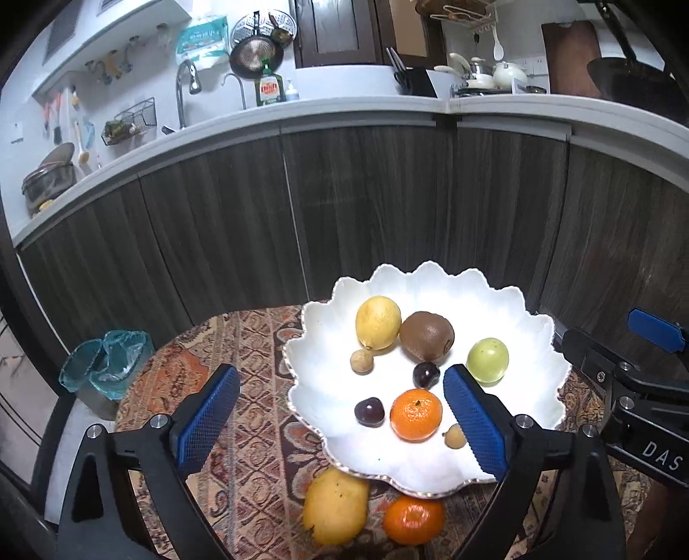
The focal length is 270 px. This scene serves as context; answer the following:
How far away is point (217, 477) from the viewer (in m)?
0.19

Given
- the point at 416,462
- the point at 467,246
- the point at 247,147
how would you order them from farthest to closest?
the point at 467,246
the point at 247,147
the point at 416,462

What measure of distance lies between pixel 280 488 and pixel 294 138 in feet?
2.11

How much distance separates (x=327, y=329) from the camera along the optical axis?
29.9 centimetres

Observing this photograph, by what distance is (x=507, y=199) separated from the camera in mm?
446

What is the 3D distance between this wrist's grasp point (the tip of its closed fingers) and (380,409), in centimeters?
12.0

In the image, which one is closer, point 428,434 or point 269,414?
point 428,434

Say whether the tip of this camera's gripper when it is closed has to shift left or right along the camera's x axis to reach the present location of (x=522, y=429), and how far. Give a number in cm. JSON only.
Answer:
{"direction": "right", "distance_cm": 5.7}

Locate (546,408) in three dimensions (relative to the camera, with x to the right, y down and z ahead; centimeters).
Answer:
(17.7, 10.0, 16.1)

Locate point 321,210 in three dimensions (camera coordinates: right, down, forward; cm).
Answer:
(-4.9, -20.7, 65.1)

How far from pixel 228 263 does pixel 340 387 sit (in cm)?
54.9

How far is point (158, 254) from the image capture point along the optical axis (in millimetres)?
622

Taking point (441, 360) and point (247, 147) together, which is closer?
point (441, 360)

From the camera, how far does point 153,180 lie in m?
0.51

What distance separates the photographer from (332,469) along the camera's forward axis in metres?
0.18

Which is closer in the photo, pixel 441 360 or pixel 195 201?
pixel 441 360

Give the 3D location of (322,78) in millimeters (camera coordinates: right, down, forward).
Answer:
(-81, -911, 852)

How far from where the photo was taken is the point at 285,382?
0.29m

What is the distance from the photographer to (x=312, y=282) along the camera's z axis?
0.76 m

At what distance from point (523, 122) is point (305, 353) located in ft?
1.75

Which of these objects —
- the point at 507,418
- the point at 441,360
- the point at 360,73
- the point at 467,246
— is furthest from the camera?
the point at 360,73

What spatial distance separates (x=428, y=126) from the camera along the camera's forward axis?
1.840ft

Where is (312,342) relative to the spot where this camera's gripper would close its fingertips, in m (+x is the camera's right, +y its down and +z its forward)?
(-0.030, 0.018, 0.145)

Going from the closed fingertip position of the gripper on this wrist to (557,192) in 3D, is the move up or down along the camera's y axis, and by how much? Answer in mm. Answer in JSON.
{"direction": "up", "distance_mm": 201}

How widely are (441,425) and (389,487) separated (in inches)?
3.05

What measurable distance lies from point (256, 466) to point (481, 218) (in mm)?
645

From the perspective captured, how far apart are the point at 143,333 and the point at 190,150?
63.1 centimetres
